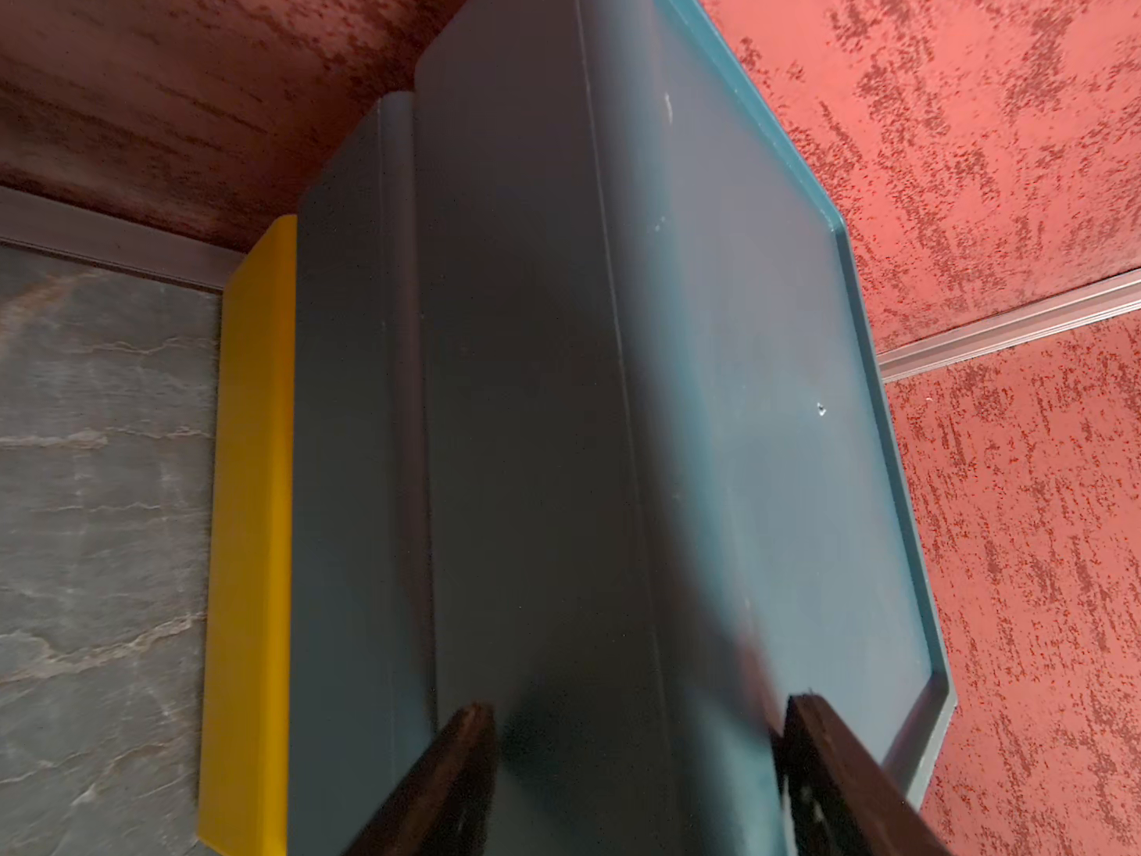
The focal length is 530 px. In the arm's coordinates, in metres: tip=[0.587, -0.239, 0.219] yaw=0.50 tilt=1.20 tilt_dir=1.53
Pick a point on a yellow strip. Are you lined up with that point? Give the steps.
Yellow strip: at (242, 770)
Where the gripper would land, going straight down: (641, 724)
Gap right in the picture ≈ -0.009 m
Gap up in the picture ≈ -0.014 m
Picture right, in the arm's axes = (cos(yaw), sin(yaw)) = (cos(0.50), sin(0.50)) = (0.878, 0.479)
Picture up, in the arm's axes = (-sin(yaw), cos(yaw)) = (-0.479, 0.878)
Move = gap right × picture right + gap up × picture up = -0.009 × (0.878, 0.479) + (-0.014) × (-0.479, 0.878) = (-0.001, -0.017) m
Target = tip + move = (0.587, -0.239) + (-0.001, -0.017) = (0.586, -0.256) m
Distance to move = √((-0.001)² + (-0.017)²) = 0.017 m
Lined up (within 0.02 m)? 0.017 < 0.02, so yes
